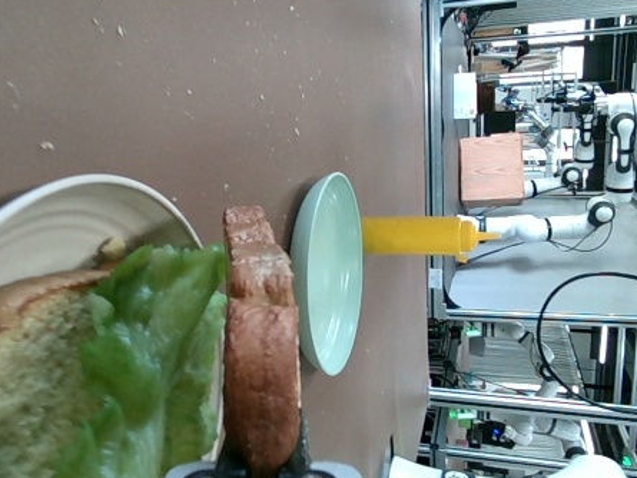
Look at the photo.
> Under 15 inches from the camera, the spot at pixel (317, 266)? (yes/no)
No
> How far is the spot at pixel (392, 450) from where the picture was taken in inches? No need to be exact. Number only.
41
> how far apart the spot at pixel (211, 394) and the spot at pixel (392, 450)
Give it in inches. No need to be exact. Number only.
35
